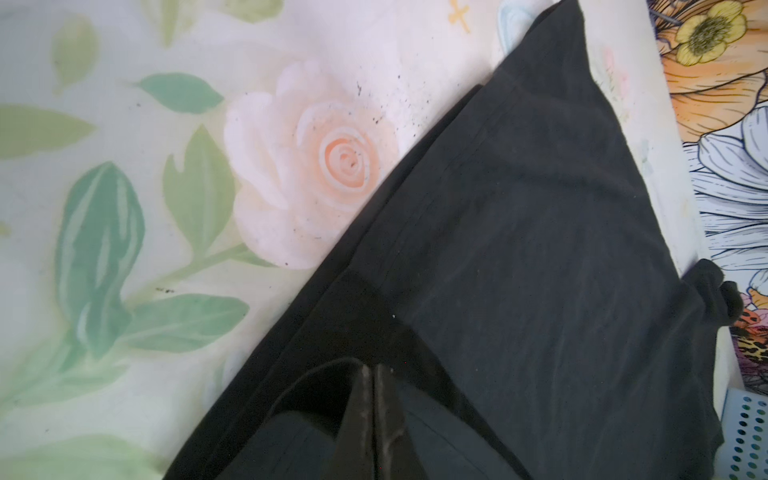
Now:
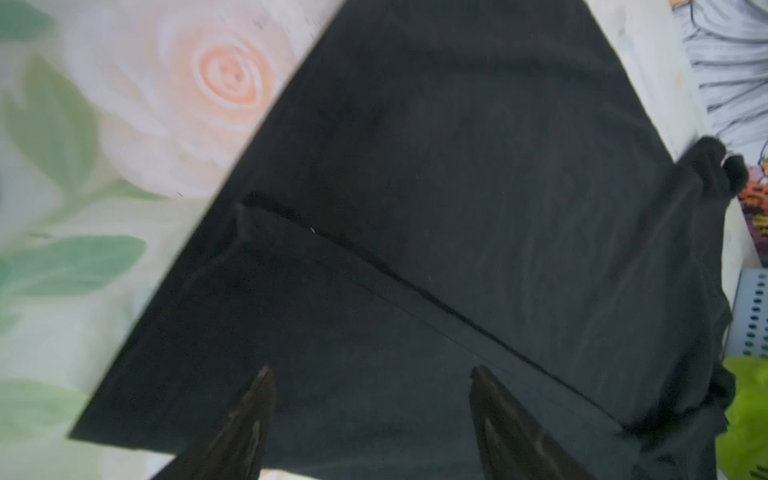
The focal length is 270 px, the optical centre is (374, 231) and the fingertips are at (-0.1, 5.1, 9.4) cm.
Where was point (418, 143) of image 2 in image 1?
[484, 241]
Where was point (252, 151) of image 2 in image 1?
[354, 230]
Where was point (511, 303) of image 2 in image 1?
[540, 402]
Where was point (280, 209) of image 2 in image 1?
[368, 288]
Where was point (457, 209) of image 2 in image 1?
[506, 304]
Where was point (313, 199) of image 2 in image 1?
[396, 283]
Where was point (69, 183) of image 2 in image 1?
[199, 243]
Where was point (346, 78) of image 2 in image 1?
[439, 179]
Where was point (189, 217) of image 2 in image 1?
[289, 286]
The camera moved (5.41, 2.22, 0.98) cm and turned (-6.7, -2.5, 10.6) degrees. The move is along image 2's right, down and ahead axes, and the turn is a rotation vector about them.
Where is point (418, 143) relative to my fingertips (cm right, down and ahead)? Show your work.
In image 1: (484, 241)
Lens distortion: small
With the camera's turn undone = (484, 241) rotated by (6.7, 2.5, -10.6) degrees = (496, 187)
Shift in x = 496 - 418 = 78 px
Pixels from centre = 496 - 374 = 122 px
Depth = (focal length · move right - pixels from centre · move ahead) / shift = (270 · 5.41 - 122 · 0.98) / 78 = (1460.7 - 119.56) / 78 = 1341.14 / 78 = 17.2 cm
Right of the camera ≈ 2.8 cm
Down from the camera ≈ -5.2 cm
Offset = (right, down, depth) - fingertips = (2.8, -5.2, 17.2) - (-0.1, 5.1, 9.4) = (2.9, -10.3, 7.8) cm
Would the fingertips close on that exact spot? no
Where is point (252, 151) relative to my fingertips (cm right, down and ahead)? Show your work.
In image 1: (354, 230)
Lens distortion: small
With the camera's turn undone = (354, 230) rotated by (6.7, 2.5, -10.6) degrees = (363, 201)
Shift in x = 363 - 252 = 111 px
Pixels from centre = 363 - 374 = -11 px
Depth = (focal length · move right - pixels from centre · move ahead) / shift = (270 · 5.41 - (-11) · 0.98) / 111 = (1460.7 - (-10.78)) / 111 = 1471.48 / 111 = 13.3 cm
Right of the camera ≈ -6.0 cm
Down from the camera ≈ -3.7 cm
Offset = (right, down, depth) - fingertips = (-6.0, -3.7, 13.3) - (-0.1, 5.1, 9.4) = (-5.9, -8.8, 3.9) cm
Would the fingertips close on that exact spot? no
